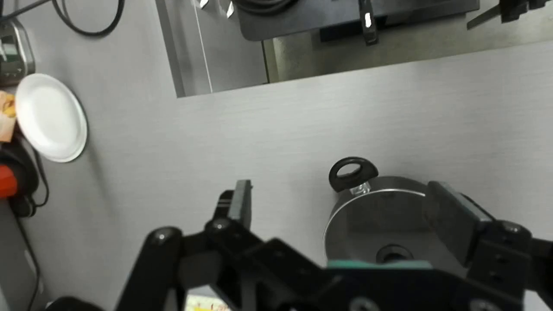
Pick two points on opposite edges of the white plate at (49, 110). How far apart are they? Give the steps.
Physical span ≈ 23.5 cm
Opposite edges: (29, 75), (72, 160)
Span in pixels = sqrt((72 - 29)^2 + (160 - 75)^2) = 95 px
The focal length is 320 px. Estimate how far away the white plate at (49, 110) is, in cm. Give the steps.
Distance from the camera = focal length * physical span / span in pixels = 320 * 23.5 / 95 = 79.2 cm
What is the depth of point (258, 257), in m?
0.091
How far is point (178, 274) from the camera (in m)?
0.094
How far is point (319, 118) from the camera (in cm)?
64.4
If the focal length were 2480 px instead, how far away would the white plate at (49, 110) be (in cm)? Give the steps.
Distance from the camera = focal length * physical span / span in pixels = 2480 * 23.5 / 95 = 613.5 cm
